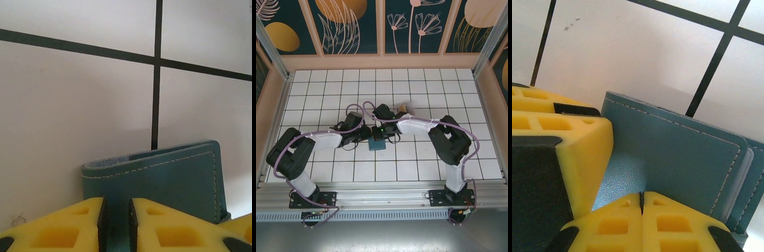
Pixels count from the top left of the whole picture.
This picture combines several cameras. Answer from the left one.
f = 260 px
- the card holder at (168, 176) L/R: right
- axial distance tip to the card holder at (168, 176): 2 centimeters
